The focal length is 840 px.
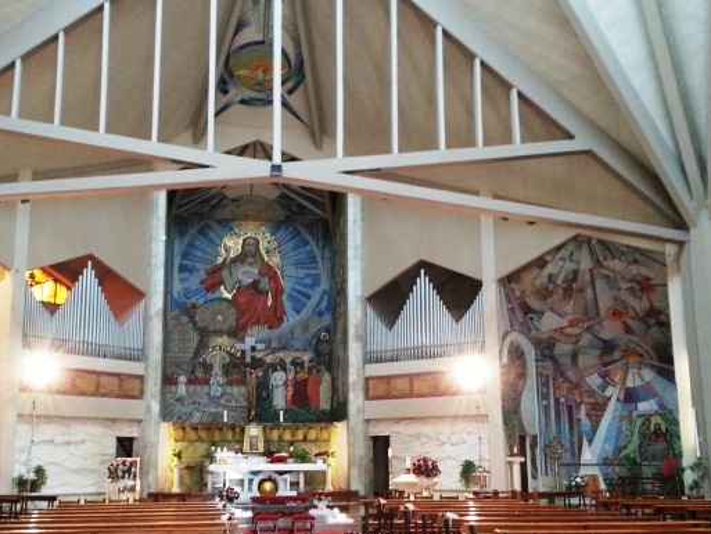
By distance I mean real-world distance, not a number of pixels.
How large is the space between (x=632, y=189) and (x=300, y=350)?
39.7ft

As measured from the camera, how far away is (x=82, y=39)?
12.0 metres

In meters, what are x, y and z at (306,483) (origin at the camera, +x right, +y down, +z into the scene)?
(-1.18, 5.26, 20.24)

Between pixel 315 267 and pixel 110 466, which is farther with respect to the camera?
pixel 315 267

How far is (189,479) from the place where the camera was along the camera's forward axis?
20224mm

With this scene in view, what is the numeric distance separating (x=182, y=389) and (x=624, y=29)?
47.0 ft

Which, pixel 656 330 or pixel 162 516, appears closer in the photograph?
pixel 162 516

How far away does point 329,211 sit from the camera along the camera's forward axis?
23456 millimetres

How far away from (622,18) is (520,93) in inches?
78.7

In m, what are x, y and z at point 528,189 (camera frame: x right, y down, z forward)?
(2.80, -1.25, 13.84)

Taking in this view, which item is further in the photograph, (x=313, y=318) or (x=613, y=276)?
(x=313, y=318)

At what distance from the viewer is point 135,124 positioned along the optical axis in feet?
51.2

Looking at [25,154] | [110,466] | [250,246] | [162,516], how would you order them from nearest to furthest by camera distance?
[162,516] < [25,154] < [110,466] < [250,246]

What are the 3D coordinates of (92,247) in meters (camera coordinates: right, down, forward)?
(-5.65, -0.42, 17.91)

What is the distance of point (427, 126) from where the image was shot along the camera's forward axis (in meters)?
14.7

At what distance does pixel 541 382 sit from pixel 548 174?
16.6ft

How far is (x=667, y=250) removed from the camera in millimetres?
12355

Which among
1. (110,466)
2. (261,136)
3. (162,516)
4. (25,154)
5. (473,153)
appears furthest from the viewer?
(261,136)

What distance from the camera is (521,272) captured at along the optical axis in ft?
56.1

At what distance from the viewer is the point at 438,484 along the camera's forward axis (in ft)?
57.3

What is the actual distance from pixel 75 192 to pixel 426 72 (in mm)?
5834

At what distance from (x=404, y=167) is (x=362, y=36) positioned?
398cm

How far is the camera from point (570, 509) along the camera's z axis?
8552mm
